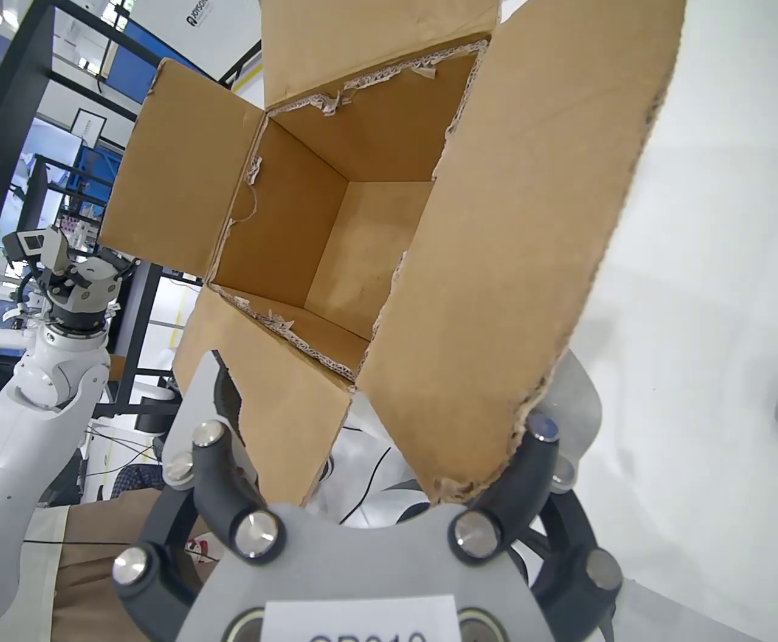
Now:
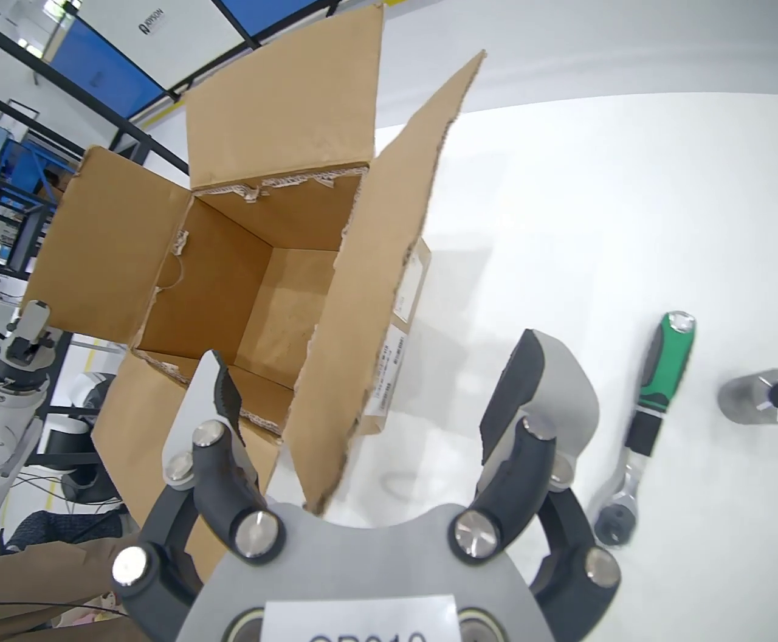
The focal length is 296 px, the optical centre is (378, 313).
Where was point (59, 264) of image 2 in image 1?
[136, 188]
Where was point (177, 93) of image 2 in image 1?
[228, 83]
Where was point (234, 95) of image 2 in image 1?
out of view
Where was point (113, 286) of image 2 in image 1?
[190, 213]
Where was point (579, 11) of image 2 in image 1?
out of view
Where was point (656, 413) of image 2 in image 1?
out of view
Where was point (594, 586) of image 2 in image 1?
on the gripper
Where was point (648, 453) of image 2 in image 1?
out of view
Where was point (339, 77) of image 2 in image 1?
out of view
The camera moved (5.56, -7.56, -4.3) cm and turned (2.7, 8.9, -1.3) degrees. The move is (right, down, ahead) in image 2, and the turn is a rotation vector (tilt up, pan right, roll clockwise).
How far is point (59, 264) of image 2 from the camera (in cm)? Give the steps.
Same point in image 1: (136, 188)
Lens distortion: too large to triangulate
Depth ≈ 32.2 cm
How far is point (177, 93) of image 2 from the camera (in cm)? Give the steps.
Same point in image 1: (228, 83)
Lens distortion: too large to triangulate
Depth ≈ 271.6 cm
